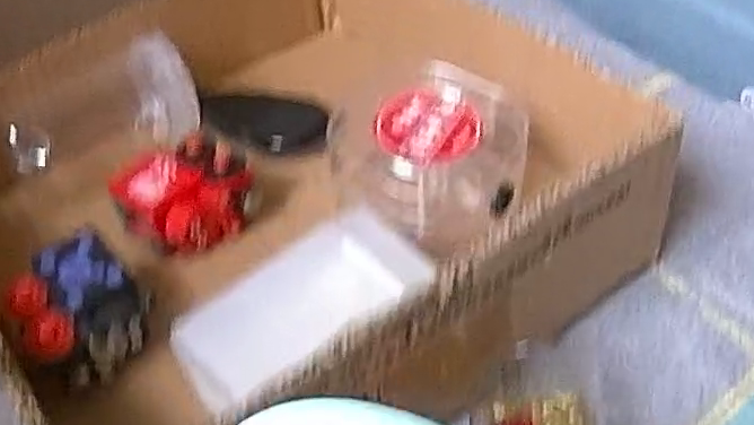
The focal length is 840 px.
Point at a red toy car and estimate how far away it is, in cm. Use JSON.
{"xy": [189, 197], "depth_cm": 34.4}
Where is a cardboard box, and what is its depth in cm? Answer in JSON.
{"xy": [319, 14], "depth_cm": 47.6}
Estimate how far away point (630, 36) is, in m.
0.817
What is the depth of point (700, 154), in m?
0.402
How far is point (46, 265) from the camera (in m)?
0.309
